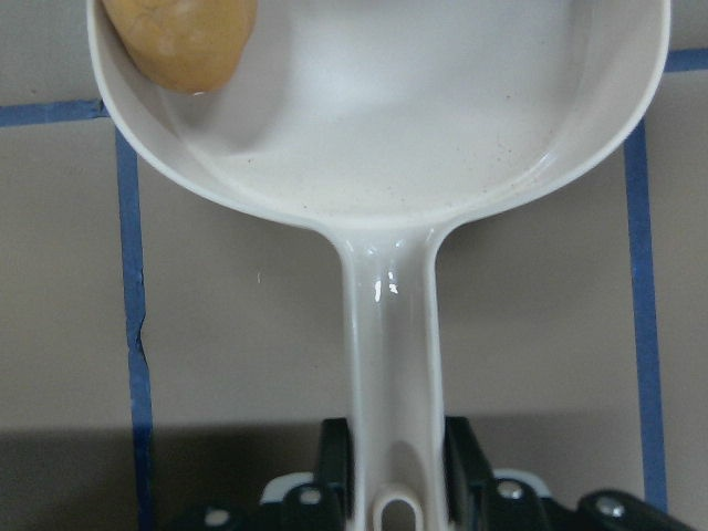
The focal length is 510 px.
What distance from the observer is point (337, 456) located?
134mm

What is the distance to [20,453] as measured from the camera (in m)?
0.248

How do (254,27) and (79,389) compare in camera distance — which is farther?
(79,389)

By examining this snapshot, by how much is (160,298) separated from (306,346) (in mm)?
74

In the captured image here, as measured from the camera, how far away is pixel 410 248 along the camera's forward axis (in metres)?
0.161

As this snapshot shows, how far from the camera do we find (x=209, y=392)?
244 millimetres

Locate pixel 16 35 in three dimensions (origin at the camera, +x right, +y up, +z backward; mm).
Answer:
(-166, 112, -249)

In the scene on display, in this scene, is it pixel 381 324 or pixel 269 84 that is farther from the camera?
pixel 269 84

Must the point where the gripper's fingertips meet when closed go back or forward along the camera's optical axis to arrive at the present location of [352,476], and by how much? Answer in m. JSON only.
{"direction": "back", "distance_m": 0.019}

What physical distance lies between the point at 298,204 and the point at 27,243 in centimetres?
14.1

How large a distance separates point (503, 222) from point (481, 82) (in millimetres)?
64

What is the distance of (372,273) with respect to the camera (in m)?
0.159

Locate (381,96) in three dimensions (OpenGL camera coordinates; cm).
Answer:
(1.1, 7.6, -23.1)

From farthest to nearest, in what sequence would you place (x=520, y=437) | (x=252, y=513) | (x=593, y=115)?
(x=520, y=437) → (x=593, y=115) → (x=252, y=513)

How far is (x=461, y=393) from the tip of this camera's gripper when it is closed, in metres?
0.086

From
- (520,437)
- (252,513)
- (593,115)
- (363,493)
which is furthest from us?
(520,437)

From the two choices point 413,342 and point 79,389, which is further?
point 79,389

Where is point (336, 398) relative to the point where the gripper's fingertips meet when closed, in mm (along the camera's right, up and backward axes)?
(-21, -5, -80)

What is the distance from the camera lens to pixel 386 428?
149 mm

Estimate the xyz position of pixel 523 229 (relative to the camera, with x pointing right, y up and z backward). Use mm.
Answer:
(77, 17, -237)

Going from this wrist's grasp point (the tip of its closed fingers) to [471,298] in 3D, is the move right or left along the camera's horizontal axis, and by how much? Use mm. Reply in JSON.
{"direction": "right", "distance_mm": 42}

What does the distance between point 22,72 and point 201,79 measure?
0.107m

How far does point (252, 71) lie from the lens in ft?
0.749

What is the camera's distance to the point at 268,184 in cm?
22.2

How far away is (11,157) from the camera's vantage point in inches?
9.78

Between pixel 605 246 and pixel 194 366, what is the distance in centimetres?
20.0

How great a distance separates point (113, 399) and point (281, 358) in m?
0.084
